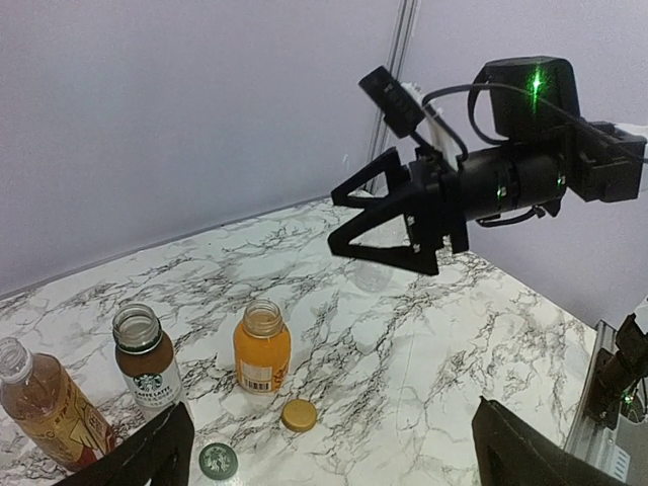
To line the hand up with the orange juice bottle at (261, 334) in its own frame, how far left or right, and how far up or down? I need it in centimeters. Left 6.9 cm and down 12.6 cm.
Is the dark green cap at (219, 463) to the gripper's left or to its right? Left.
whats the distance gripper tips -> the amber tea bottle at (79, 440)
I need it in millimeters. Around 259 mm.
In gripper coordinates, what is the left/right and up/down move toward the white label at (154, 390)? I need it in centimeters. Left 14.8 cm and down 12.1 cm.
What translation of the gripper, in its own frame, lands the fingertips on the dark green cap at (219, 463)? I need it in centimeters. Left 11.4 cm, down 23.0 cm and forward 11.0 cm.
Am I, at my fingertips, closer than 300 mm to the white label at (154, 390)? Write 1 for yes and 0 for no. 1
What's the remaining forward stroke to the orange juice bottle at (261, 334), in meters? Around 0.200 m.
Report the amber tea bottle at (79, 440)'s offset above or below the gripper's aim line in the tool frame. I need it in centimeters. Down 14.1 cm.
